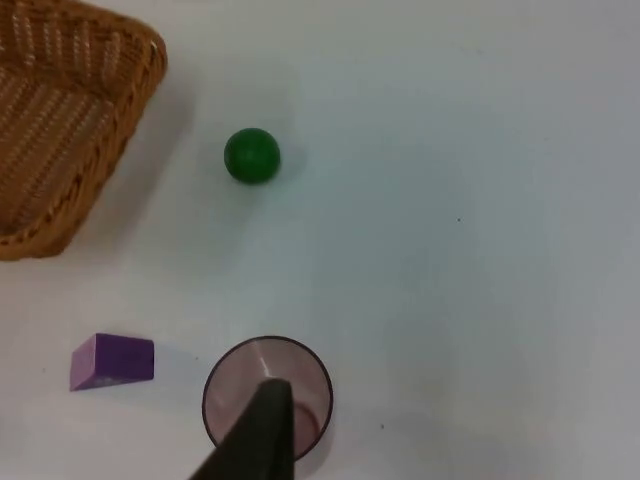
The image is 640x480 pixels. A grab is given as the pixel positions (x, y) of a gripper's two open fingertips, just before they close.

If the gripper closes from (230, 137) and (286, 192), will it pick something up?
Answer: Yes

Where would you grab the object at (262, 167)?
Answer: [[212, 146], [296, 185]]

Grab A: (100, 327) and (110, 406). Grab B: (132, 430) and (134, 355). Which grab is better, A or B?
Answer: A

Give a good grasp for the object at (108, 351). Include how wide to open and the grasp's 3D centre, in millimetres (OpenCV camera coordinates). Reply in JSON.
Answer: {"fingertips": [[108, 329], [108, 402]], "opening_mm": 53, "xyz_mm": [-146, 75, 427]}

